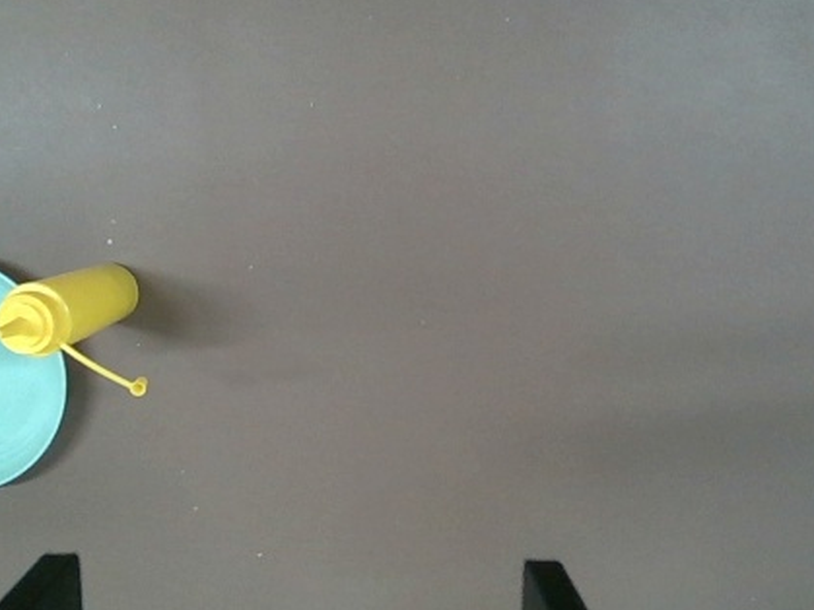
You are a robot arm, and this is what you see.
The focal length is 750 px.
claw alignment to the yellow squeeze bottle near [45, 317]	Left: 18.0 cm, up: 1.5 cm.
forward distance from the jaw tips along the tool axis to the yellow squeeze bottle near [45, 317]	30.7 cm.
